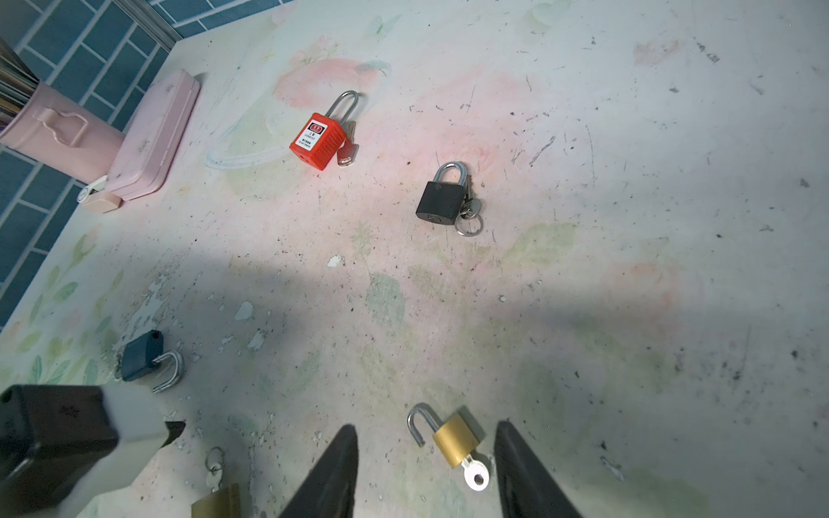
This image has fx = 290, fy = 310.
Q: Does a push to the left in the image carry the dark blue padlock @ [143, 356] away from or toward the key @ [475, 478]?
A: Away from
Q: Split the photo with one vertical cut so the brass padlock @ [455, 442] and the dark blue padlock @ [143, 356] land in different parts: is the brass padlock @ [455, 442] in the right or left part?
A: Right
Q: Would a line sliding down from the top of the photo reach the dark blue padlock @ [143, 356] before the brass padlock @ [455, 442]?
A: Yes
Q: When painting this scene from back to front, would the key @ [475, 478] be painted after the dark blue padlock @ [143, 356]?
A: Yes
